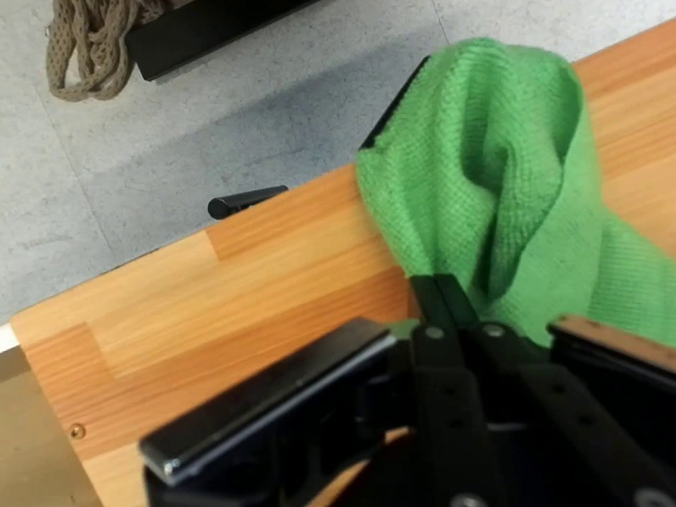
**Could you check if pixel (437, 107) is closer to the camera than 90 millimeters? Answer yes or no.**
No.

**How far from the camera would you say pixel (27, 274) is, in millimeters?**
924

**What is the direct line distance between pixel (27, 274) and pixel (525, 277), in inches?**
38.2

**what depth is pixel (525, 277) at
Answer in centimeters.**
16.6

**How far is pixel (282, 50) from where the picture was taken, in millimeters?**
792

